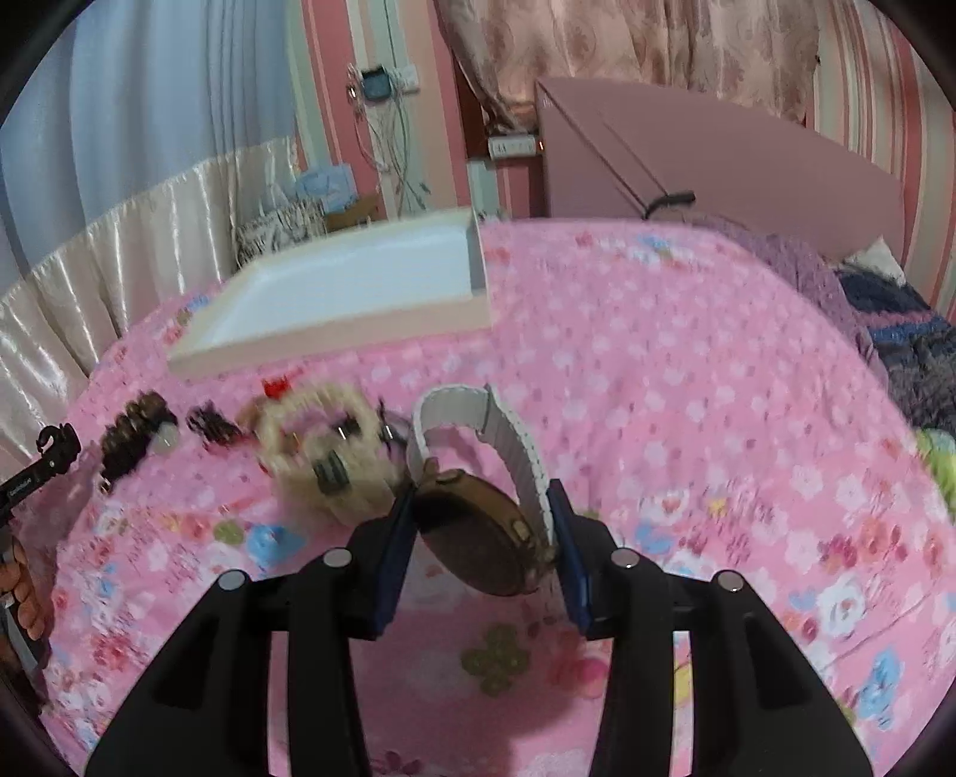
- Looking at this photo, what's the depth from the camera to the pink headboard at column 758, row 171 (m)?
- 0.772 m
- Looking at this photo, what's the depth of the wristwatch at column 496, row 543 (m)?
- 0.093 m
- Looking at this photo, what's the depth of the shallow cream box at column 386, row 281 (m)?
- 0.379 m
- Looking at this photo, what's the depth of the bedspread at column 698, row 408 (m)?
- 0.206 m
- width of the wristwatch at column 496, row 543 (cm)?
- 4.0 cm
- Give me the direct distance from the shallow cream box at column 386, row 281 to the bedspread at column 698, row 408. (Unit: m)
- 0.323 m
